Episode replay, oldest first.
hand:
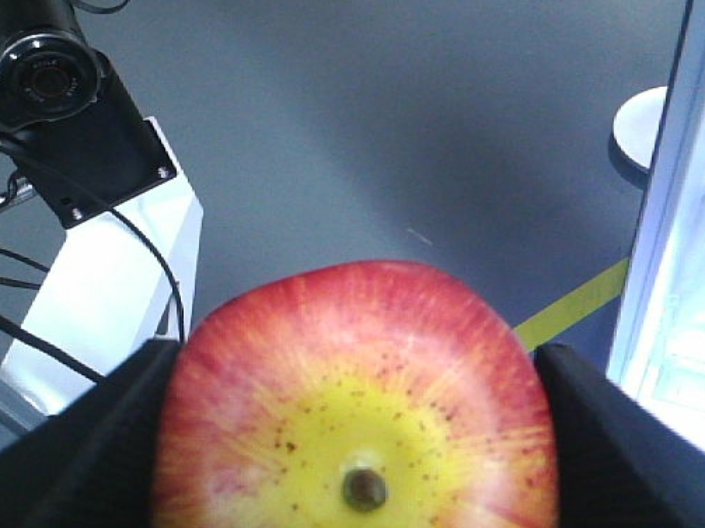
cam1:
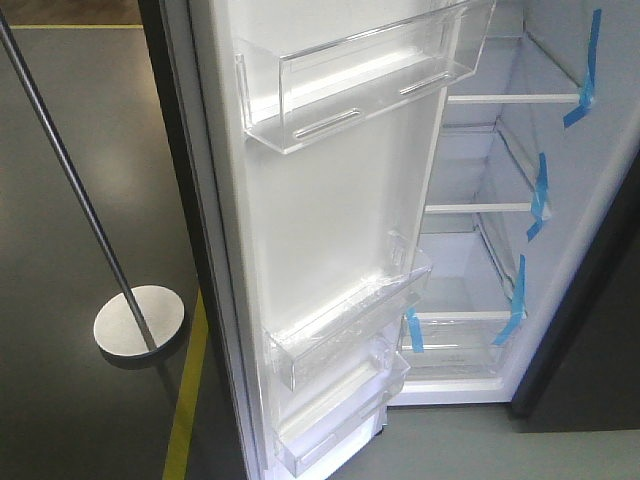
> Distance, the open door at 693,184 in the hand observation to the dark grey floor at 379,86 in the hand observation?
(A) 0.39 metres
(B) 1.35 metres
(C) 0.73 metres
B
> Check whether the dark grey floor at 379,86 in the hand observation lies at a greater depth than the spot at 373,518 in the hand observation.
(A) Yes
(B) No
A
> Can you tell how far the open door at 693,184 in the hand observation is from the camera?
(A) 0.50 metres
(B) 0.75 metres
A
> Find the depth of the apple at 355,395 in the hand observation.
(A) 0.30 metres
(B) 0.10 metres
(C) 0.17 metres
B
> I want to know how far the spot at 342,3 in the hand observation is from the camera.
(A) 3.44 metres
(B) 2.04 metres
B
